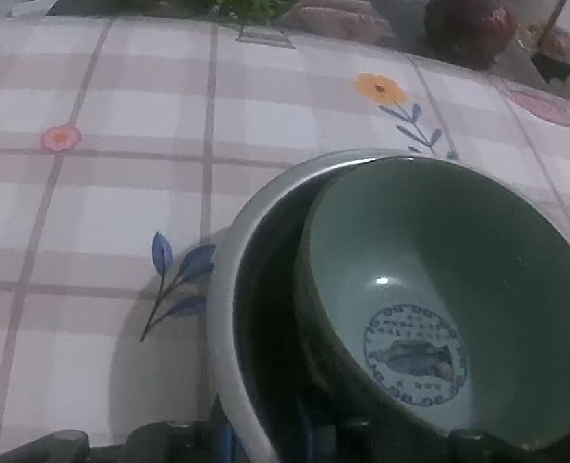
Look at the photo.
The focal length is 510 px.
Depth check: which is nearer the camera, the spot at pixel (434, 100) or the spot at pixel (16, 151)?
spot at pixel (16, 151)
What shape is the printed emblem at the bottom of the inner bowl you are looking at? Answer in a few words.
Round, like a circle
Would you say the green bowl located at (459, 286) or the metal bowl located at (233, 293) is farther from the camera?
green bowl
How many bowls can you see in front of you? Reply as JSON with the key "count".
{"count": 2}
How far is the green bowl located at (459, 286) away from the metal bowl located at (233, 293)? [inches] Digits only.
4.3
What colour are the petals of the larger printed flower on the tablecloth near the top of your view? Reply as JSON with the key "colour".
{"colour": "orange"}
